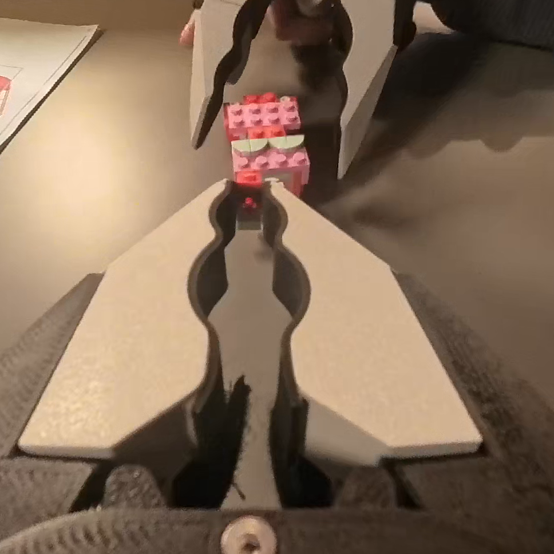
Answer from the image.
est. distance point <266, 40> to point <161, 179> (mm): 144
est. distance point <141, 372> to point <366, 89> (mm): 174
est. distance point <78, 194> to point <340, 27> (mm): 155
